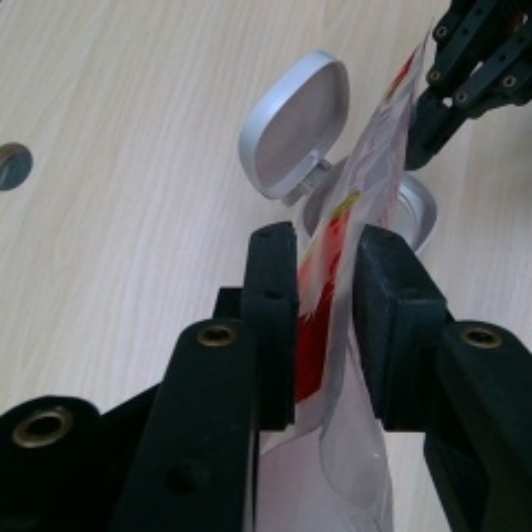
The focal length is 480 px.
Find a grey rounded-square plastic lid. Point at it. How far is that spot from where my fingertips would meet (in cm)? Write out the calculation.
Where the fingertips would meet: at (335, 274), depth ~ 11.2 cm
Grey rounded-square plastic lid: at (293, 125), depth ~ 25.5 cm
Forward = object depth - fingertip depth = 25.5 - 11.2 = 14.3 cm
Right of the fingertips ~ -0.9 cm
Down from the fingertips ~ -7.7 cm
Total distance = sqrt(forward**2 + right**2 + down**2) = sqrt(14.3**2 + (-0.9)**2 + (-7.7)**2) = 16.3 cm
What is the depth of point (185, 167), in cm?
42.7
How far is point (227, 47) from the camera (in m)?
0.456
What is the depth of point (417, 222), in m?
0.297
